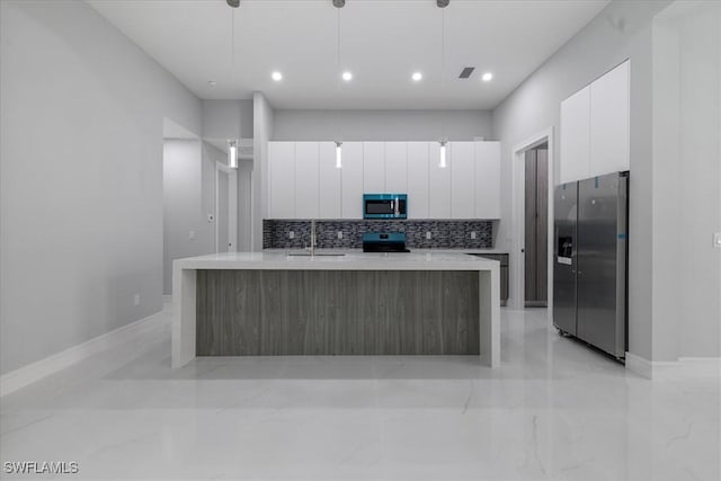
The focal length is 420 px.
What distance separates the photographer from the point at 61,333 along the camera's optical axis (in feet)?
10.7

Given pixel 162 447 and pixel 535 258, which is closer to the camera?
pixel 162 447

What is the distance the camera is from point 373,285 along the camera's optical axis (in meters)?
3.60

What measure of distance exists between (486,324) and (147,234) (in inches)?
142

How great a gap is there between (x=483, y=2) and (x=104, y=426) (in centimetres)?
403

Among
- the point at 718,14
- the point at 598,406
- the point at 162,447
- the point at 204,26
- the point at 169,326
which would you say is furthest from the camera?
the point at 169,326

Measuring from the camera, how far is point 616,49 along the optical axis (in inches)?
135

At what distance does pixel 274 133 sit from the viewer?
642cm

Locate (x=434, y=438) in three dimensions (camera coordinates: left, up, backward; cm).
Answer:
(-38, -101, -213)

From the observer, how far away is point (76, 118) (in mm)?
3410

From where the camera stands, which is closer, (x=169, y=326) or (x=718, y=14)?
(x=718, y=14)

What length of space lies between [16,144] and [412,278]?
3.05 m

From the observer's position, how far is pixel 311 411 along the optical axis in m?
2.45

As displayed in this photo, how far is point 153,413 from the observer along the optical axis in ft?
7.93

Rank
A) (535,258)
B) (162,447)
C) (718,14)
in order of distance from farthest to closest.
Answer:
(535,258) > (718,14) > (162,447)

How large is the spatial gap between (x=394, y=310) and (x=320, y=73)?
307 centimetres

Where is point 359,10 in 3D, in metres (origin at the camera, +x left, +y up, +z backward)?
(0.00, 2.00, -3.62)

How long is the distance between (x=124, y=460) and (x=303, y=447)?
82 centimetres

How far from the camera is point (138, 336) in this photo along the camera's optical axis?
4.26 meters

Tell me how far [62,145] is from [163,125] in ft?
6.17

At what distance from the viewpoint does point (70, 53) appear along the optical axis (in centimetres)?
334

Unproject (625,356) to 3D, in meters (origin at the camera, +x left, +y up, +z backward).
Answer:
(-2.11, -0.92, -3.32)

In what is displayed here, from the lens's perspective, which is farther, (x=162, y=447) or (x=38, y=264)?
(x=38, y=264)
